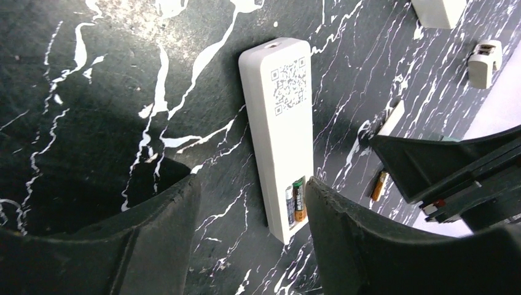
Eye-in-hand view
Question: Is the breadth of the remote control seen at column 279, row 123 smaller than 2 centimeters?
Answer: Nope

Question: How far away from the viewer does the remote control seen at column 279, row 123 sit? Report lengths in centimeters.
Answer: Maybe 14.6 centimeters.

